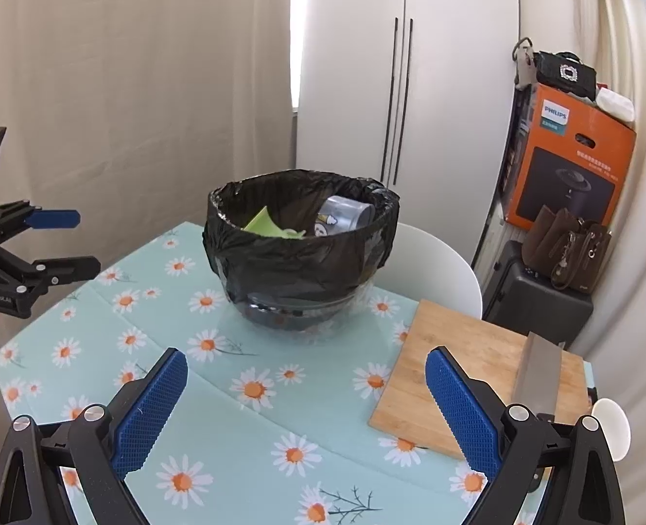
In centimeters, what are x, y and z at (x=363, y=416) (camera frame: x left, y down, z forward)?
(-5.2, 18.8, 33.1)

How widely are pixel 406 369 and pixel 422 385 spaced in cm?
3.2

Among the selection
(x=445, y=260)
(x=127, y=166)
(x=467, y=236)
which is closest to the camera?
(x=445, y=260)

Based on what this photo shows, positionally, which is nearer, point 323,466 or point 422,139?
point 323,466

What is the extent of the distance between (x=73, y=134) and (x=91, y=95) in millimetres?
110

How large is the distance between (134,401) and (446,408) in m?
0.101

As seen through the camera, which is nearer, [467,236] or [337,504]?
[337,504]

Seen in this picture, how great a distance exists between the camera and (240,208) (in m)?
0.456

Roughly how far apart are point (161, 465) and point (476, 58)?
147.4 centimetres

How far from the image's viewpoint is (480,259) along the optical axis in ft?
4.159

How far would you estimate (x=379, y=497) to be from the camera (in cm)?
24.3

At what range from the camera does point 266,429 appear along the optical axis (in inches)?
12.07

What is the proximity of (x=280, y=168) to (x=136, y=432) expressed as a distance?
1.460 meters

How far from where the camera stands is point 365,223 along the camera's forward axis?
15.83 inches

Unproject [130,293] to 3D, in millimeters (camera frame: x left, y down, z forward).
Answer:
(358, 58, 474)

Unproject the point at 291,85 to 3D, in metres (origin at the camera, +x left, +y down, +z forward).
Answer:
(0.138, -0.850, 1.250)

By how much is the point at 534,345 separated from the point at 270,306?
1.435 feet

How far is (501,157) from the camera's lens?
105.0 centimetres

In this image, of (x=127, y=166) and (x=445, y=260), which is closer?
(x=445, y=260)

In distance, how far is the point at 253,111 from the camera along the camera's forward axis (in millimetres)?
1083

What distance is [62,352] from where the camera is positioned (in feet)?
1.099

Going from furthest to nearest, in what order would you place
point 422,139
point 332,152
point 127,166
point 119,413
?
point 332,152 > point 422,139 > point 127,166 > point 119,413

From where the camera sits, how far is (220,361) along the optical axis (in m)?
0.381
